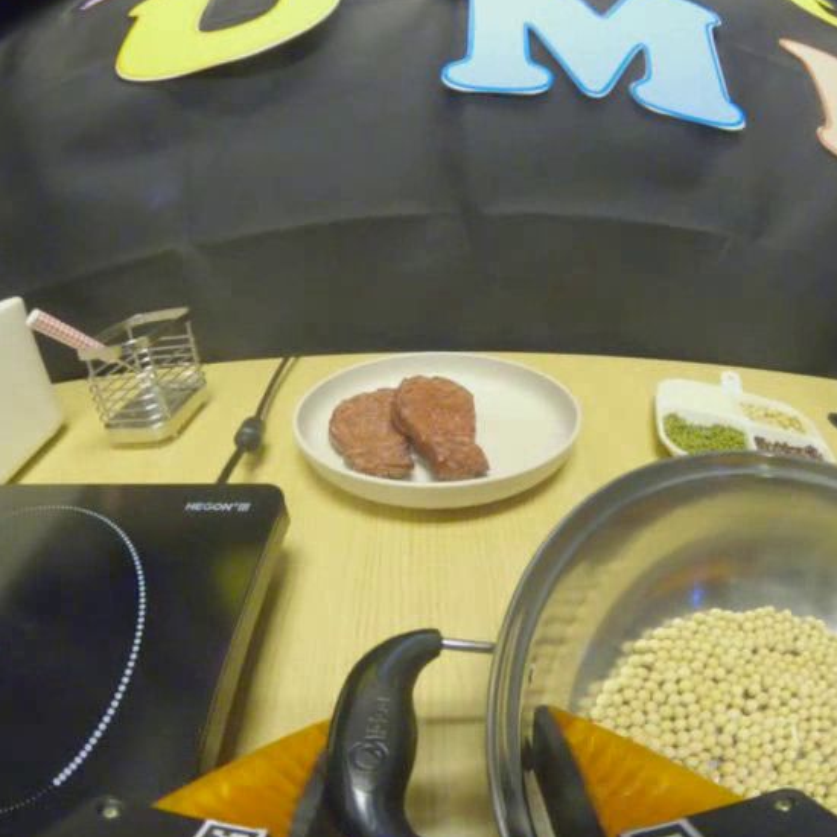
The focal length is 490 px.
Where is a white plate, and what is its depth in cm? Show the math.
Pixel: (528, 410)
Endpoints: (295, 431), (577, 431)
Size in the image = 577 - 295 = 282 px
Physical size ≈ 21.2 cm
Depth = focal length * physical size / size in the image = 490 * 21.2 / 282 = 36.8 cm
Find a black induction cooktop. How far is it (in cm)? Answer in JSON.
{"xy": [47, 646], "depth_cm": 14.0}
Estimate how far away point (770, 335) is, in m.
0.514
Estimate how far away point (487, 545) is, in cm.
28.0
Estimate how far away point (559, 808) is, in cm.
8.8
